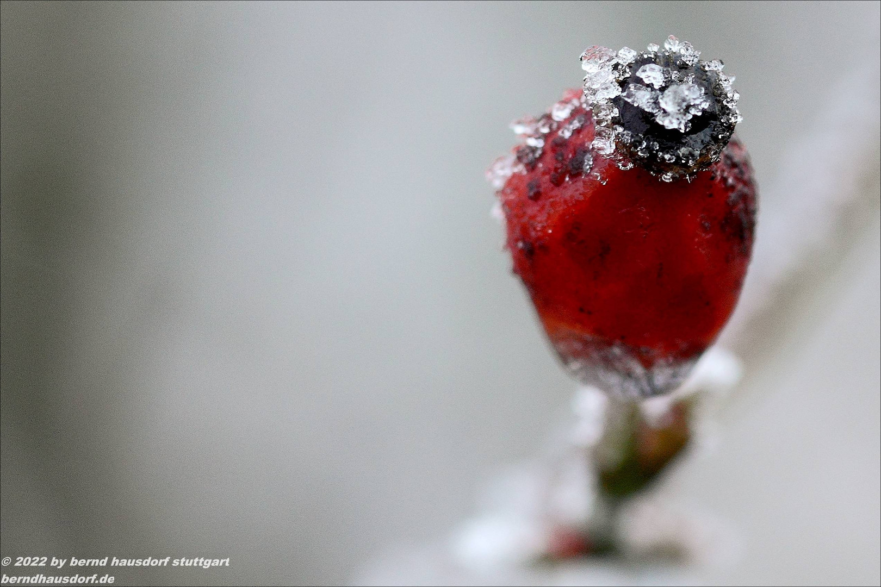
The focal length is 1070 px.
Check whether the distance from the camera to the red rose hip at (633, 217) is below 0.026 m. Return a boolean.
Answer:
false
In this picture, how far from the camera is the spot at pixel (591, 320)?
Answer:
approx. 0.051 m
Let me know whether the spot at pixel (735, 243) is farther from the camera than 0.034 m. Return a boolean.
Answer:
true
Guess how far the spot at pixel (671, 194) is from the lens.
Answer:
approx. 0.048 m
